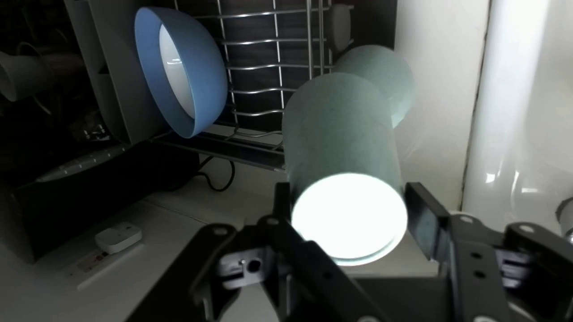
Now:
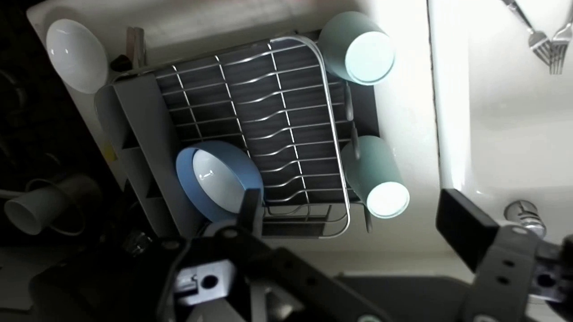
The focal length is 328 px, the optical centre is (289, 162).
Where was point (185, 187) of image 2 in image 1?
[146, 72]
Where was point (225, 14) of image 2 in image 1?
out of view
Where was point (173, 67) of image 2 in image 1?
out of view
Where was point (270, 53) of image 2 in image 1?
out of view
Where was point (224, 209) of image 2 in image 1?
[187, 114]
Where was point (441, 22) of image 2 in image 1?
out of view
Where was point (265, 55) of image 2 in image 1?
out of view
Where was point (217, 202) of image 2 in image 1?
[181, 103]
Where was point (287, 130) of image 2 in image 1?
[271, 16]
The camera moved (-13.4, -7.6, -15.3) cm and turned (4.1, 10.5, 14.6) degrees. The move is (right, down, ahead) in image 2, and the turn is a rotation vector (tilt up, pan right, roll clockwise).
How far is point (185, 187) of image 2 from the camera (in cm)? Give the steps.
In image 1: (146, 72)
Lens distortion: small
Without the rotation = (146, 72) rotated by (-4.1, -10.5, -14.6) degrees = (53, 139)
Disparity in x = 53 − 185 = -132 px
Pixels from centre = 53 − 289 = -236 px
Depth = (focal length × move right − pixels from centre × move ahead) / disparity = (328 × (-13.4) − (-236) × (-15.3)) / (-132) = (-4395.2 − 3610.8) / (-132) = -8006 / (-132) = 60.7 cm
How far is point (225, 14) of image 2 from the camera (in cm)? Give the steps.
In image 1: out of view, so can't triangulate
Estimated depth ≈ 53.5 cm
